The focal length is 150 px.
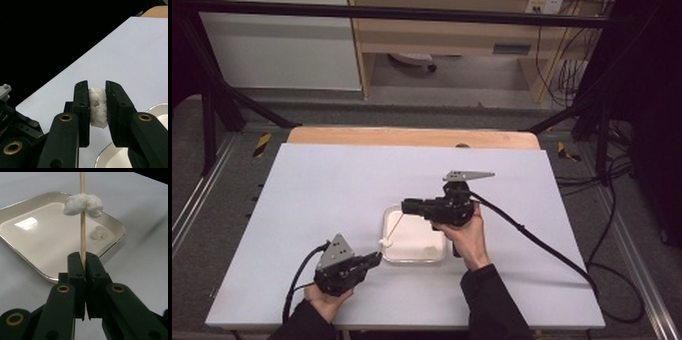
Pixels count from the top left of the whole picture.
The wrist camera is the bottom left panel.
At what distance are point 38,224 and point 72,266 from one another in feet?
0.514

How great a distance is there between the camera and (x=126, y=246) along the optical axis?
0.231 meters

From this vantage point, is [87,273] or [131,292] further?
[87,273]

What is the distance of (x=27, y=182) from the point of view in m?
0.318

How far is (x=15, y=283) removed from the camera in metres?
0.151

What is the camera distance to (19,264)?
0.168m

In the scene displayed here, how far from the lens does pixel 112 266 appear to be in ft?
0.646

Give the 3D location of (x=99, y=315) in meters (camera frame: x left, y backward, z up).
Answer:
(-0.007, -0.078, -0.030)

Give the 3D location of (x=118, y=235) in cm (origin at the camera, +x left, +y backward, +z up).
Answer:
(-5.0, -23.1, 2.9)

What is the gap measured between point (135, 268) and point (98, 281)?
139 mm

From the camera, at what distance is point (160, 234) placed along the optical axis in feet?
0.893

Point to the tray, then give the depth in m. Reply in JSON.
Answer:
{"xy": [22, 208], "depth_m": 0.227}

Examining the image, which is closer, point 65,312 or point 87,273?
point 65,312

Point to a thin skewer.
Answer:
(82, 235)

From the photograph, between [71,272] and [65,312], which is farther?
[71,272]

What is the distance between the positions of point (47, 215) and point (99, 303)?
198 millimetres

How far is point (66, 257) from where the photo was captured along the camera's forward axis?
0.617 feet

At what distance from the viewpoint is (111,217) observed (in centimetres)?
24.2

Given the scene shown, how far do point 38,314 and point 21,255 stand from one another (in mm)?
106
